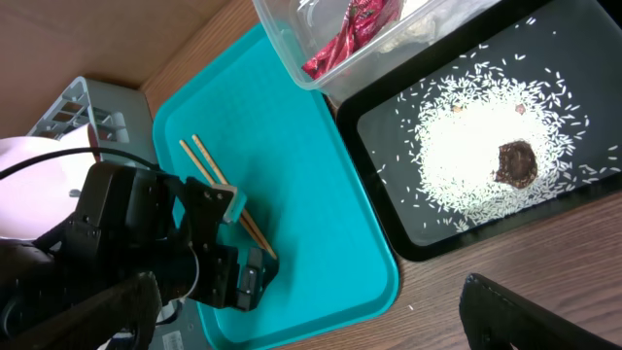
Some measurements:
For point <281, 262> and point <496, 327>, whose distance to the camera is larger?
Point <281, 262>.
Work out whether point <202, 111> or point <224, 249> is the more distant one.
Point <202, 111>.
From the camera's point of view, is point <546, 257> or point <449, 117> farther away?
Point <449, 117>.
Point <389, 95>: less than 30 inches from camera?
Yep.
Point <224, 249> and point <449, 117>: distance?
11.0 inches.
Straight-line distance, point <496, 327> to point <546, 257>?
10.7 inches.
